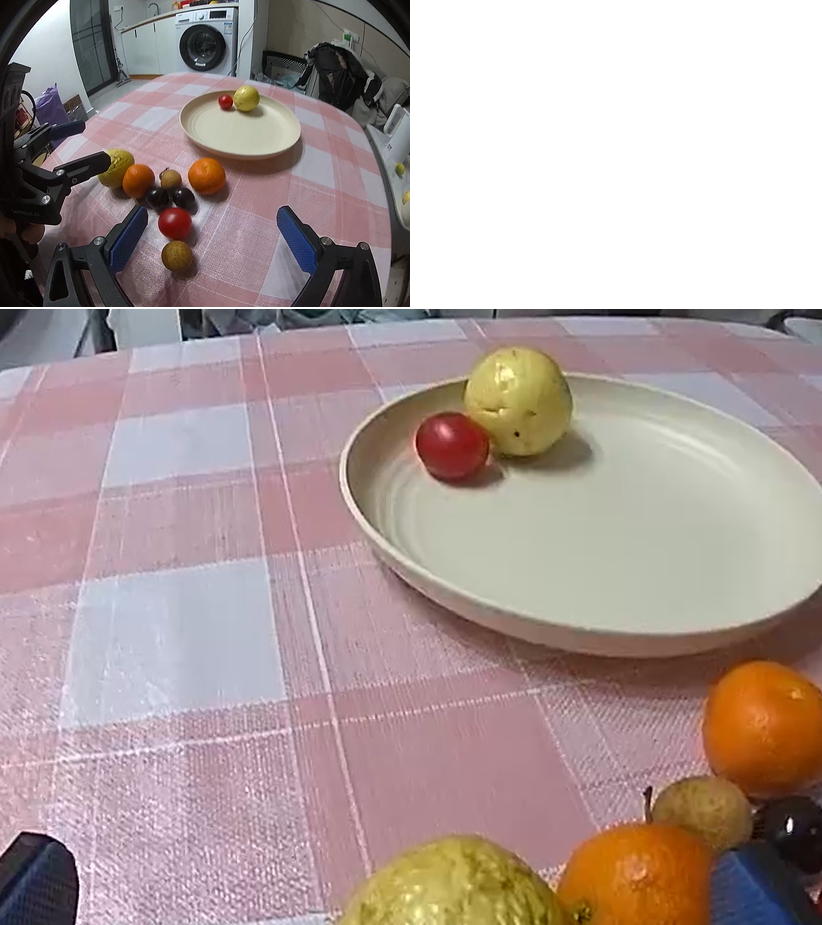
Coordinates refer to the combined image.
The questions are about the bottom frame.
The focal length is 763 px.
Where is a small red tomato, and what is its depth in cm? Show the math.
Pixel: (452, 444)
Endpoints: (424, 420), (479, 474)
Size in the image = √((479 − 424)² + (474 − 420)²) = 77 px
Real size ≈ 3.2 cm
Depth = focal length × real size / size in the image = 763 × 3.2 / 77 = 31.7 cm
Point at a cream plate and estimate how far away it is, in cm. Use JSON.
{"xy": [659, 551], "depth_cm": 28.0}
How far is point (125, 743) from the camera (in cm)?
21.4
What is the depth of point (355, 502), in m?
0.27
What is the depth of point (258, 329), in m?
1.33
